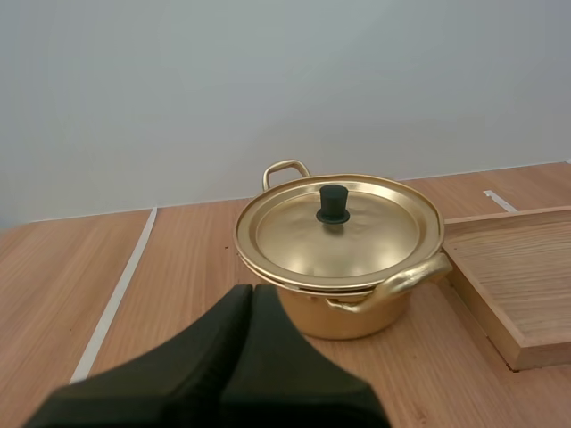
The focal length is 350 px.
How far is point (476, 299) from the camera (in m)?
0.274
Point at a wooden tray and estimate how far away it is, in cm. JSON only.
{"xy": [510, 258], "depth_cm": 32.6}
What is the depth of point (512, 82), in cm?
44.8
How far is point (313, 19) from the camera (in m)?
0.387
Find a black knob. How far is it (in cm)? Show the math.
Pixel: (332, 213)
Endpoints: (333, 185), (333, 224)
Span in pixels = 224 - 185 = 39 px
Real span ≈ 3.1 cm
Distance = focal length × real span / span in pixels = 350 × 3.1 / 39 = 27.8 cm
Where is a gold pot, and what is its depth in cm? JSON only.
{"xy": [345, 242], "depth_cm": 25.8}
